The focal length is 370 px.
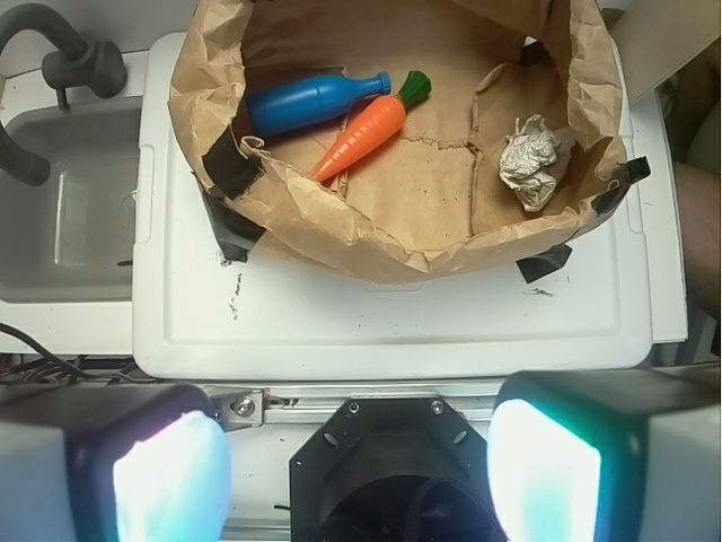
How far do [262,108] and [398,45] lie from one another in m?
0.125

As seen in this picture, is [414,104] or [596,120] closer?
[596,120]

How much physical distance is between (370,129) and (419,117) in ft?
0.159

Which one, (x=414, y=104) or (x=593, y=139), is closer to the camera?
(x=593, y=139)

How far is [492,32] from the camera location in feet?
0.903

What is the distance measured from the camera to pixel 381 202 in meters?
0.288

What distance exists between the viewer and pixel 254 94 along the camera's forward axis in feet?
0.907

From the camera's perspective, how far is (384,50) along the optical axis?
0.972ft

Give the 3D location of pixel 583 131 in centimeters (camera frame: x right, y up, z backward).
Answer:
(13.2, 7.9, -19.5)

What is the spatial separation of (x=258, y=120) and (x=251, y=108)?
10 mm

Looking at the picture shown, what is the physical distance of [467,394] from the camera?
27.2 centimetres

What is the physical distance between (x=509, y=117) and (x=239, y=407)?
306 mm

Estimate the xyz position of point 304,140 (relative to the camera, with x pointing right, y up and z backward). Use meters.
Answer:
(-0.031, 0.108, -0.293)

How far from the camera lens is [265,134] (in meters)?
0.282

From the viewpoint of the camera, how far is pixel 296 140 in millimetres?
293

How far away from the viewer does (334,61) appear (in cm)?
29.9
